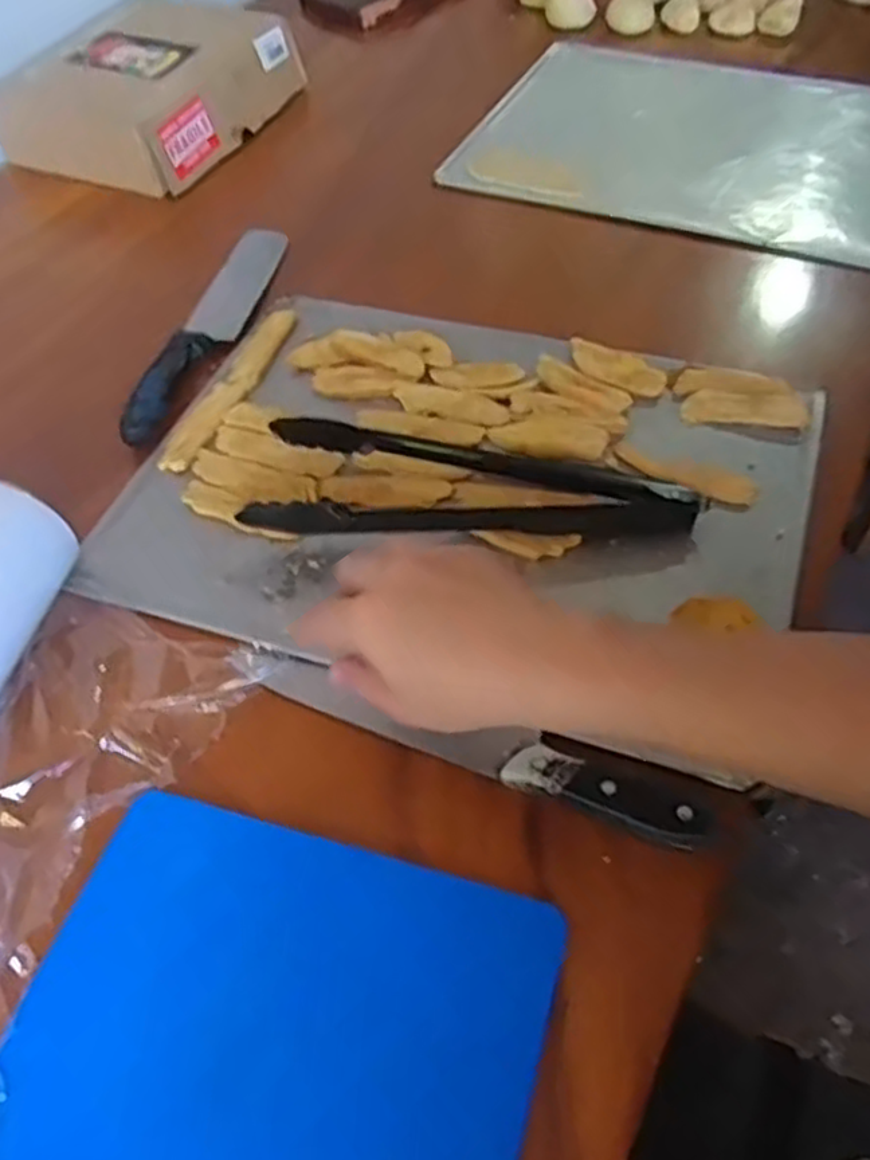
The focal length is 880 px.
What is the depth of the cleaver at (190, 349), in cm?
72.8
